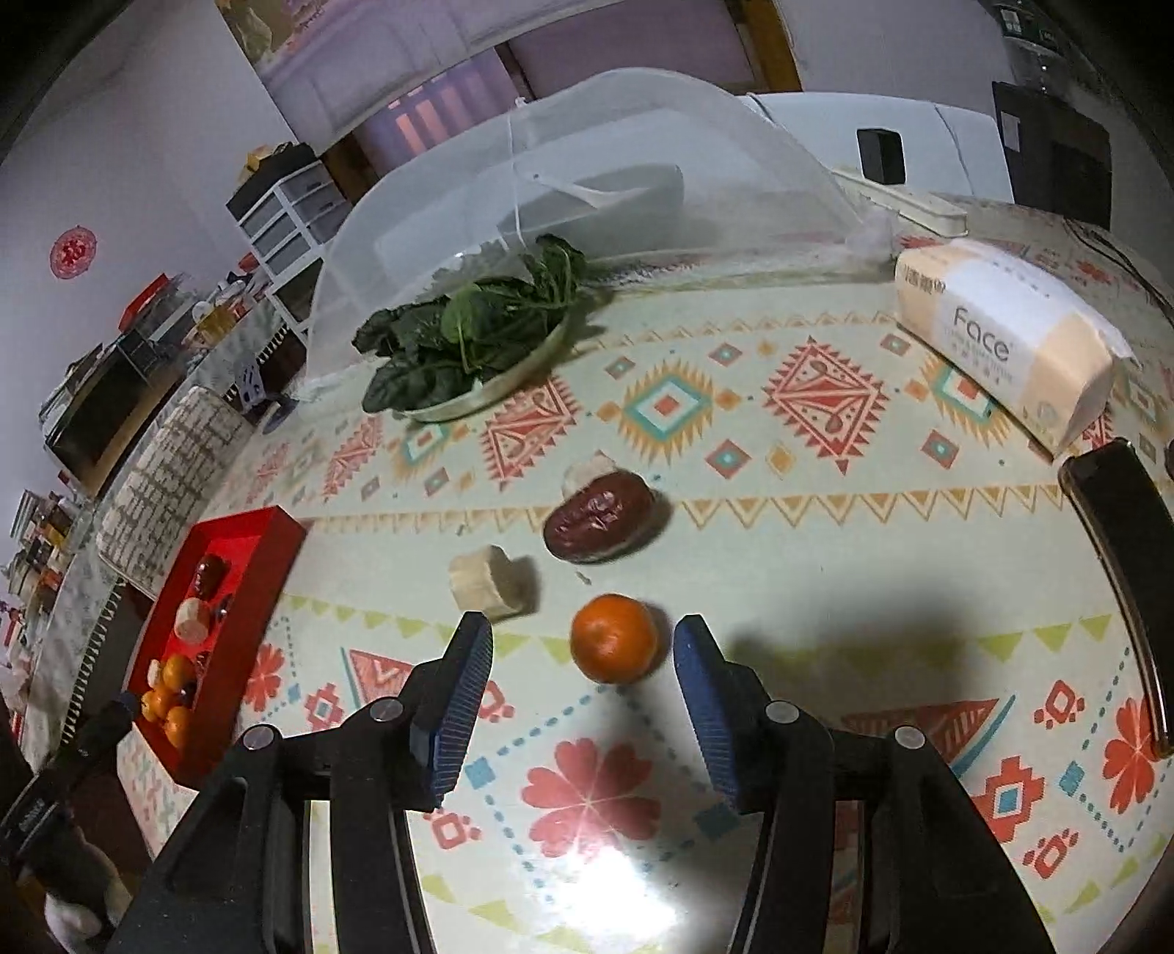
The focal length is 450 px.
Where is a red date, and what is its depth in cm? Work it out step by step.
Pixel: (599, 516)
Opposite edges: (552, 554), (650, 487)
Size in the image = √((650 - 552)² + (554 - 487)²) = 119 px
Physical size ≈ 5.2 cm
Depth = focal length · physical size / size in the image = 450 · 5.2 / 119 = 19.7 cm
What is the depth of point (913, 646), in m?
0.13
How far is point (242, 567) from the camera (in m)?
0.33
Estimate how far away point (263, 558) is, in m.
0.28
